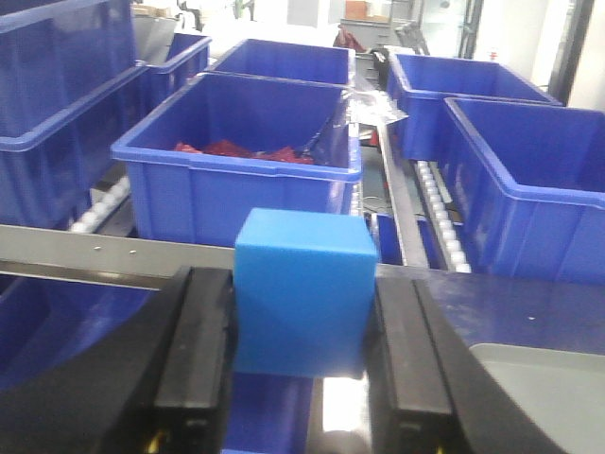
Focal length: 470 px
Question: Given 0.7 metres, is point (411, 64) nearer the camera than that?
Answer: No

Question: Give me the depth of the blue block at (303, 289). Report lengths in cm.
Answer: Roughly 10.9 centimetres

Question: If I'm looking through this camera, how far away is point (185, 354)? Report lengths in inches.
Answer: Roughly 3.4 inches

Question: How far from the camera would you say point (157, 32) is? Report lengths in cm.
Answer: Roughly 133.6 centimetres

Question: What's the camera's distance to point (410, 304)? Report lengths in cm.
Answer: Roughly 10.6 centimetres

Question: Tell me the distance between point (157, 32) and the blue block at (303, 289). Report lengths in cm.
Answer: Roughly 138.0 centimetres

